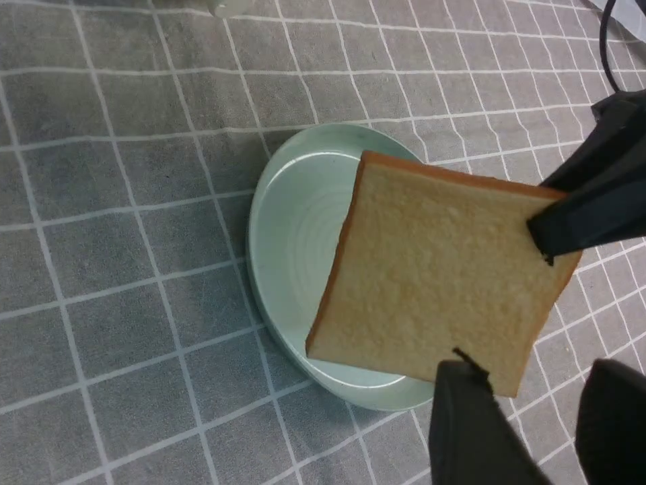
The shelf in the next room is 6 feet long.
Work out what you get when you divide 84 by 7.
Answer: Dividing 84 by 7 gives 12.
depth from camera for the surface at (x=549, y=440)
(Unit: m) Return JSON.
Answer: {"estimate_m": 0.484}
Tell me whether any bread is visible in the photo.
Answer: Yes, there is.
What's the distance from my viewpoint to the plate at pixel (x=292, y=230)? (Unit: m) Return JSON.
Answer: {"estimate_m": 0.373}
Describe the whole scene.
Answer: A square slice of bread with a brown crust is held by a black gripper over a pale green round dish. The dish sits on a grey surface with a grid of white lines. More black gripper parts show at the lower right, and part of a pale object is visible at the top edge.
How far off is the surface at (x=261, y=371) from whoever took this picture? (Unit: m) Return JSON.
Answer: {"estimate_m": 0.335}
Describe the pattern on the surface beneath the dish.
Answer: It has a grid of thin white lines on a grey background.
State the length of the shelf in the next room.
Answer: The shelf in the next room is 6 feet long.
